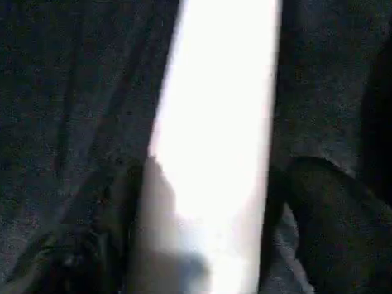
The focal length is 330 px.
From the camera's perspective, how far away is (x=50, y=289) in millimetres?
58

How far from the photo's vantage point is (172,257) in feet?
0.283

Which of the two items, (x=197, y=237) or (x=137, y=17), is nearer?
(x=197, y=237)

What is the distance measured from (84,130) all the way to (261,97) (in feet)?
0.225

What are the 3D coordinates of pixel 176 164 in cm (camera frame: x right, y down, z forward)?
(-0.6, 0.5, 9.2)

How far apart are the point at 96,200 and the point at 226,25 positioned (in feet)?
0.221

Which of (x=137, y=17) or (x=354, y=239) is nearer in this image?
(x=354, y=239)

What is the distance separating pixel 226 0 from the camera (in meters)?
0.108

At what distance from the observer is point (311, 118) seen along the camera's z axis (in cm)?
11.9

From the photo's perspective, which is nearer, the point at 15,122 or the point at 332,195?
the point at 332,195

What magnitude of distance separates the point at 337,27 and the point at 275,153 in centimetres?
5.6

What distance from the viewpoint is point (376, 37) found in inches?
4.88

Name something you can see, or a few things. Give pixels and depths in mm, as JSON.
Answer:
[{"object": "leg", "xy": [214, 112], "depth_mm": 95}]

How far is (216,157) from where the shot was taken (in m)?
0.091

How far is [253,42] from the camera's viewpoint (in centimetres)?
10.4

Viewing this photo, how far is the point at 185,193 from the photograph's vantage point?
8.9 cm

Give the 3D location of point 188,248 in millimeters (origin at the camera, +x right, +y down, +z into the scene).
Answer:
(-2, 27, 86)

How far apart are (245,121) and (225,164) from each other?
0.014m
